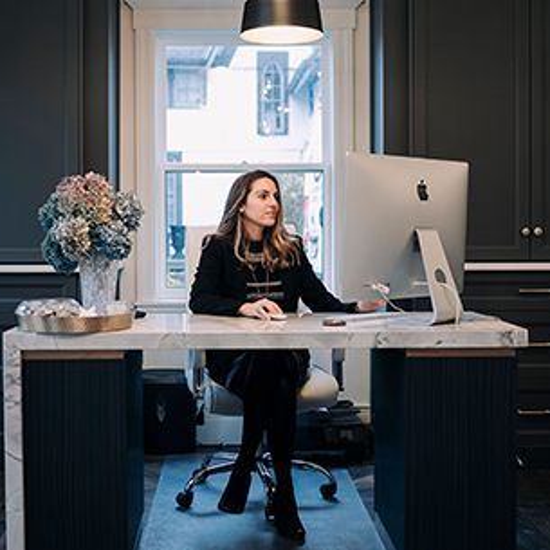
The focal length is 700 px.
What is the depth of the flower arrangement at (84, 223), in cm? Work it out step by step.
Endpoints: (38, 214), (143, 214)
Real span ≈ 29.3 cm
Apparent span = 143 − 38 = 105 px
Distance from the camera = focal length × real span ÷ apparent span = 700 × 29.3 ÷ 105 = 195.3 cm
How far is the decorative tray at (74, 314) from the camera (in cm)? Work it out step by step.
Endpoints: (15, 315), (134, 315)
Real span ≈ 33.6 cm
Apparent span = 134 − 15 = 119 px
Distance from the camera = focal length × real span ÷ apparent span = 700 × 33.6 ÷ 119 = 197.6 cm
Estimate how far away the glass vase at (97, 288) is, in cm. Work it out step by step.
Endpoints: (100, 257), (100, 313)
Real span ≈ 16.0 cm
Apparent span = 313 − 257 = 56 px
Distance from the camera = focal length × real span ÷ apparent span = 700 × 16.0 ÷ 56 = 200.0 cm
